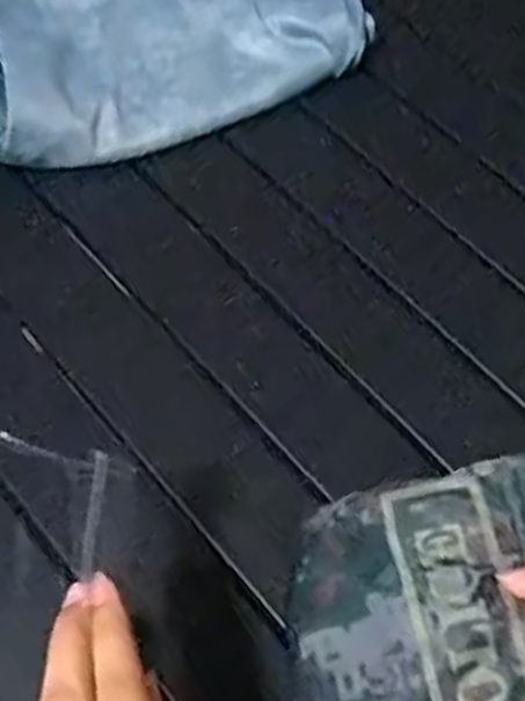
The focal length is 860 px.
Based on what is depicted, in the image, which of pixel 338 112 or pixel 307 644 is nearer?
pixel 307 644

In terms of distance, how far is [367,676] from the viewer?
322 millimetres

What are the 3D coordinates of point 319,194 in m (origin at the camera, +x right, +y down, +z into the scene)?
(0.034, -0.092, 0.530)

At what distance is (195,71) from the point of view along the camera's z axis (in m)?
0.552

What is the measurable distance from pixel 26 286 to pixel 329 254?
0.171 metres

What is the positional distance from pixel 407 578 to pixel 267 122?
34.1 cm

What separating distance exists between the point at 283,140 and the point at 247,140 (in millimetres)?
23

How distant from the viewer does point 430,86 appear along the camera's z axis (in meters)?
0.595

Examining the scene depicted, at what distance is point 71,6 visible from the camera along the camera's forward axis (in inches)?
21.86

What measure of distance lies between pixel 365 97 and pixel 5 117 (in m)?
0.234

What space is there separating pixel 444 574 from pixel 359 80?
0.383 meters

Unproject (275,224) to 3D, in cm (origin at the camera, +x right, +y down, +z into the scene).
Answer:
(0.8, -7.3, 51.8)

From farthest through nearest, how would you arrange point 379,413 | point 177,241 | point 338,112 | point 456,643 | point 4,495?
1. point 338,112
2. point 177,241
3. point 379,413
4. point 4,495
5. point 456,643

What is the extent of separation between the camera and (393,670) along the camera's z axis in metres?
0.319

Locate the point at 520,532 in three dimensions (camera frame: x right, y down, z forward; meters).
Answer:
(0.099, 0.070, 0.322)

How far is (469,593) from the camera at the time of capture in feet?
1.050

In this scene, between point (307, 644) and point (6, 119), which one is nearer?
point (307, 644)

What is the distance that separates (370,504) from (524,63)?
1.272ft

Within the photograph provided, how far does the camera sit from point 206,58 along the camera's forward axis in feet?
1.815

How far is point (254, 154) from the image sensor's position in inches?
21.69

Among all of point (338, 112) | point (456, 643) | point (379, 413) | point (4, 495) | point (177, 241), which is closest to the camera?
point (456, 643)

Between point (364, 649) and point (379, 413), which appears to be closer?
point (364, 649)

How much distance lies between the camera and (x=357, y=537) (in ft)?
1.117
